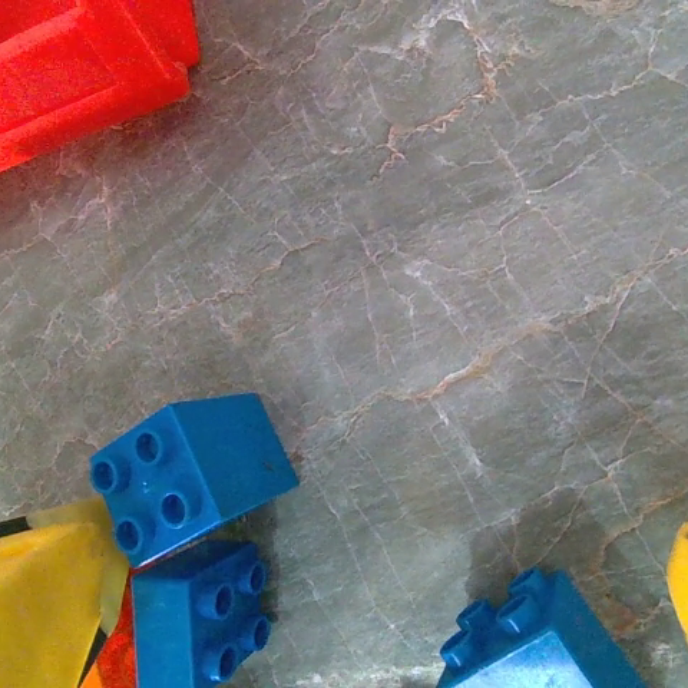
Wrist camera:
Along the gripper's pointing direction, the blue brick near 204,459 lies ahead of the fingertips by 4.3 cm.
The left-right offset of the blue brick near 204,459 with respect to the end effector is 4.6 cm left.
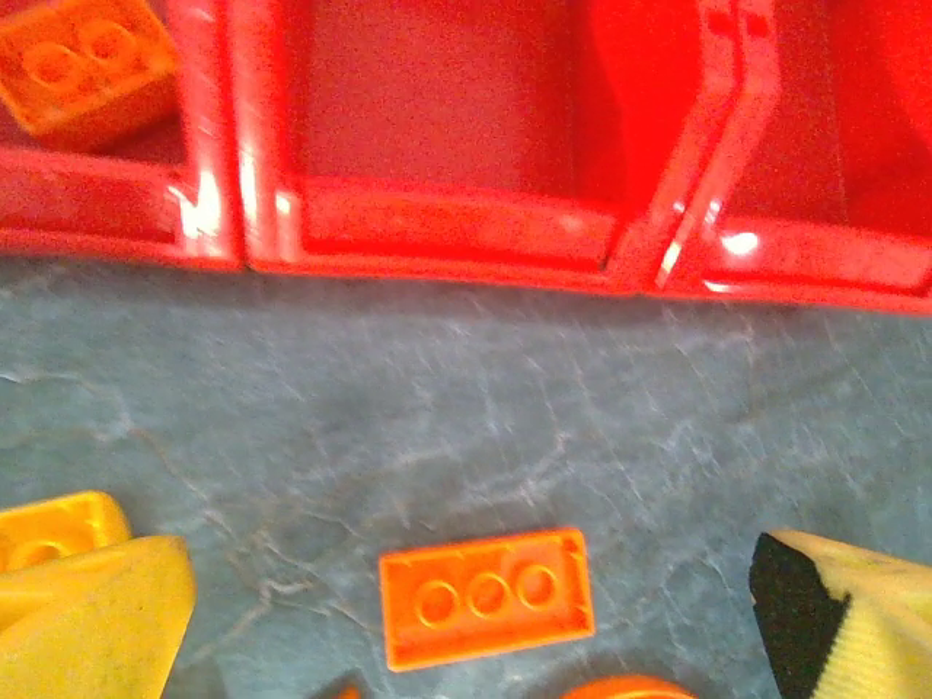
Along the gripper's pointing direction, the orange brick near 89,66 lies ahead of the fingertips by 11.2 cm.
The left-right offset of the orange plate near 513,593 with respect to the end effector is 1.5 cm right.
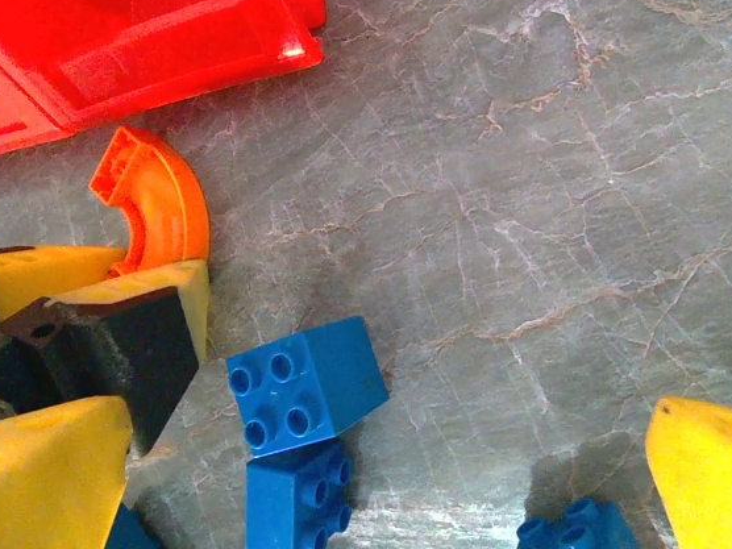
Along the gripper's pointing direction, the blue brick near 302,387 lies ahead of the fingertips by 5.0 cm.
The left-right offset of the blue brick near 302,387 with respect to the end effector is 2.7 cm left.
